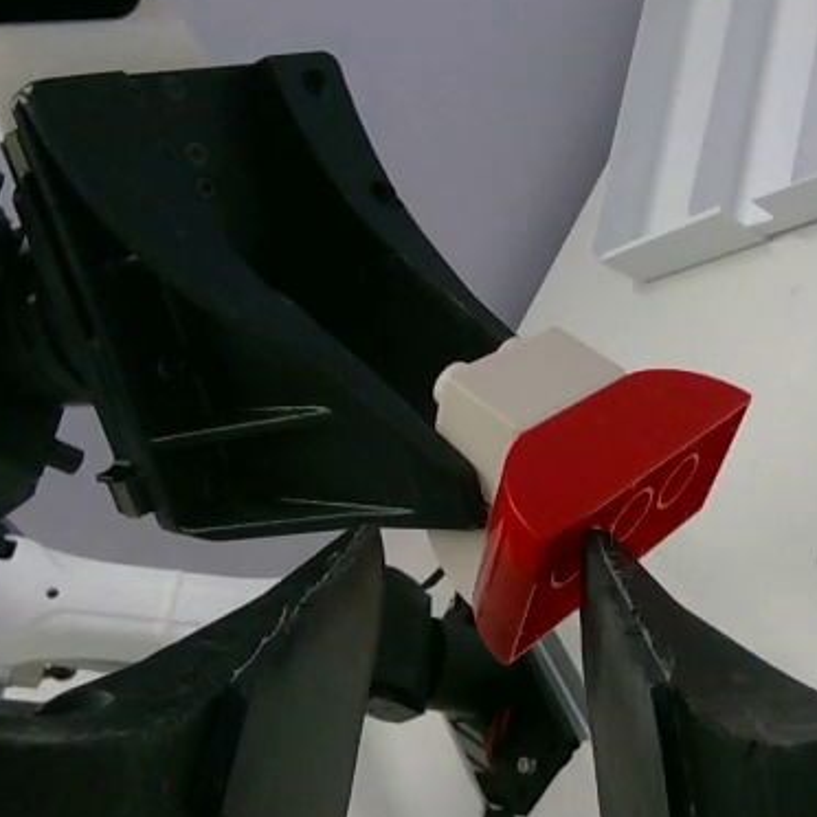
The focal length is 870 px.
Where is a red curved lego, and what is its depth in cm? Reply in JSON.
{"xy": [627, 464], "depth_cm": 14.4}
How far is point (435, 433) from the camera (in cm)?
16.0
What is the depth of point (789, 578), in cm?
43.3
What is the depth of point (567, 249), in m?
0.742
